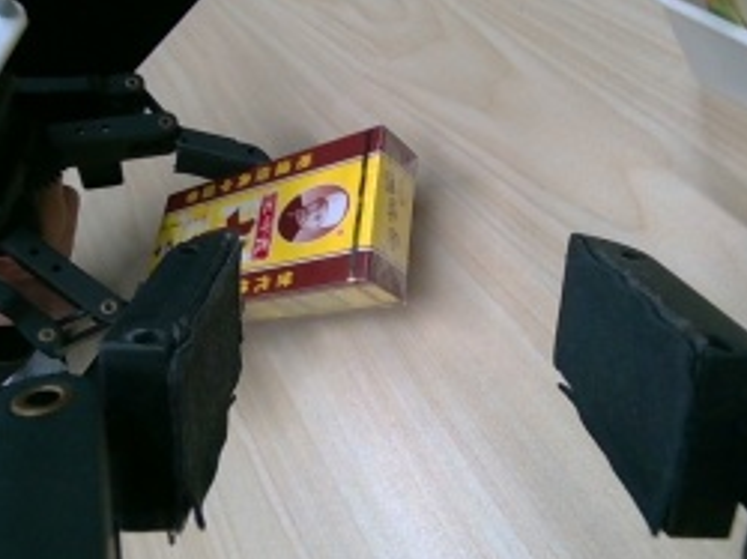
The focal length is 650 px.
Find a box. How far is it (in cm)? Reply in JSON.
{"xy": [318, 207], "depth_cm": 23.1}
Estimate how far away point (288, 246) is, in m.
0.232
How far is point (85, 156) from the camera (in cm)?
25.9
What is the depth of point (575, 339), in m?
0.095
